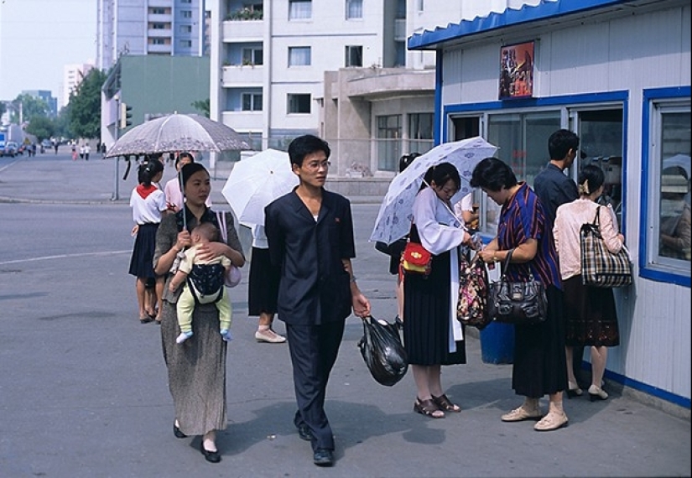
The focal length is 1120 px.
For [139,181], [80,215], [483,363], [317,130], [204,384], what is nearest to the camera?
[204,384]

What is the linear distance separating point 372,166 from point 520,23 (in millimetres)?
38046

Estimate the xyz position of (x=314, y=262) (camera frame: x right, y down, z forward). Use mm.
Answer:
(-184, 141, 6629)

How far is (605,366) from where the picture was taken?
8211mm

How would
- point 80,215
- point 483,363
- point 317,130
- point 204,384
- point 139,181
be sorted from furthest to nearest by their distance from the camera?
point 317,130 > point 80,215 > point 139,181 > point 483,363 > point 204,384

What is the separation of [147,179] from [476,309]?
16.6ft

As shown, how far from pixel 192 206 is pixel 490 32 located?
4.30m

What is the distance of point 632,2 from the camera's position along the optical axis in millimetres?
7848

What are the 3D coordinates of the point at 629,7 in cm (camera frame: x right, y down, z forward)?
(204, -167, 807)

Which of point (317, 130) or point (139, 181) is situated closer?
point (139, 181)

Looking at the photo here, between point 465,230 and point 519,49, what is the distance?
2729 millimetres

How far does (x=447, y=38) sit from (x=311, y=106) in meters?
57.5

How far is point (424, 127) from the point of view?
49.2 meters

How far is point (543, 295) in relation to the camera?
23.2 feet

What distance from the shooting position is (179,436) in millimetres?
7246

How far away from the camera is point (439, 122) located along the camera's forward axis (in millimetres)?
11398

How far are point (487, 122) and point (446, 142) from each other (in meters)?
0.80

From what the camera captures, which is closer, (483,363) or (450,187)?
(450,187)

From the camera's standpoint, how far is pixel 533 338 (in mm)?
7312

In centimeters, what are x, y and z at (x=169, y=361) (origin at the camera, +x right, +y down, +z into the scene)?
(-107, 74, 679)

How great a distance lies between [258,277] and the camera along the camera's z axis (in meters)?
10.5

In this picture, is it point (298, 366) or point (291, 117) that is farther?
point (291, 117)

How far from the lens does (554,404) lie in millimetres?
7348
